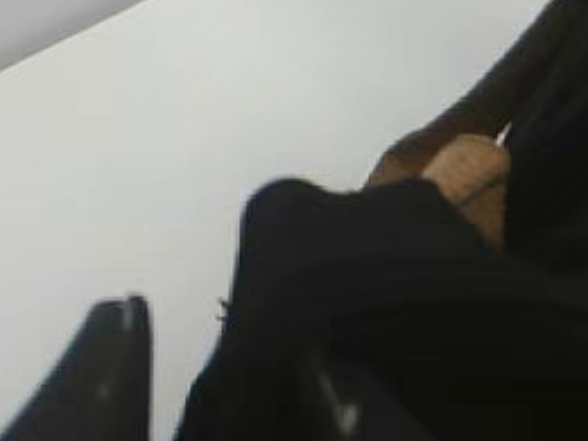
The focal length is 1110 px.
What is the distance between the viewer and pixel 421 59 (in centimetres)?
49.9

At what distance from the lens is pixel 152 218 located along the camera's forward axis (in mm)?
438

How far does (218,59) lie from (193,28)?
0.088 feet

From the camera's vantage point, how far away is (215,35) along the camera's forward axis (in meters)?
0.514

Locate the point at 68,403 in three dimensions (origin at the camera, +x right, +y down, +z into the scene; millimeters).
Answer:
(-19, 15, 94)

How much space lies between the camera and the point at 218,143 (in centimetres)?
46.5

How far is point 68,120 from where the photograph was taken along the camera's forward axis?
1.558 ft

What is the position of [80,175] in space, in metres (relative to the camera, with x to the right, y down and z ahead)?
(-0.088, -0.018, 0.453)

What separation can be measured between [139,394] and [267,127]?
0.372 m

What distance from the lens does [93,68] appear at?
49.8 cm

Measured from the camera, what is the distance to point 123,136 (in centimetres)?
46.8

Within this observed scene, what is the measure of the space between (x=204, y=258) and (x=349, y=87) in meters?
0.113

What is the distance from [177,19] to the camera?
1.716 feet

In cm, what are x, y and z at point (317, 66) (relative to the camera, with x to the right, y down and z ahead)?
(1.1, -6.9, 49.7)

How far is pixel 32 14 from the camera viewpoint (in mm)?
490
